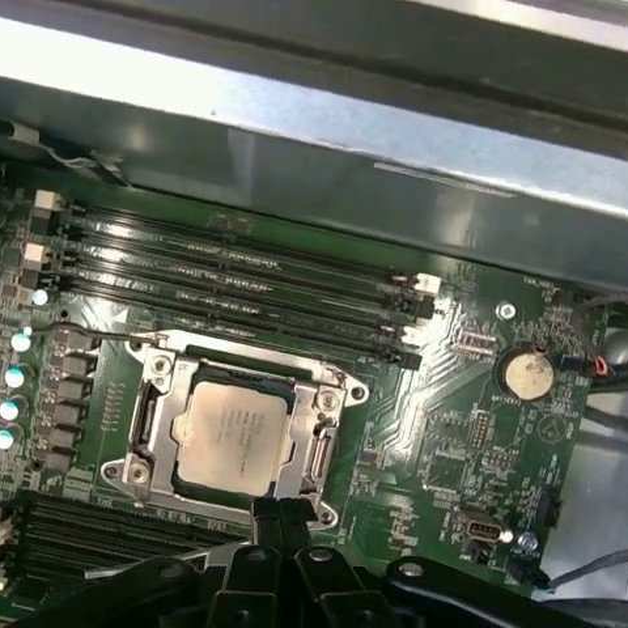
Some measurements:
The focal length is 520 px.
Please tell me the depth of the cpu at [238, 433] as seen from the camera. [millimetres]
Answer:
212mm.
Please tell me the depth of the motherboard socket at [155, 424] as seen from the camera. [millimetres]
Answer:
213mm.
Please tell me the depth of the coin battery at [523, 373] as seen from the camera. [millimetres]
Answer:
212mm.
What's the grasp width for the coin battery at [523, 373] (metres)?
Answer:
0.022m.
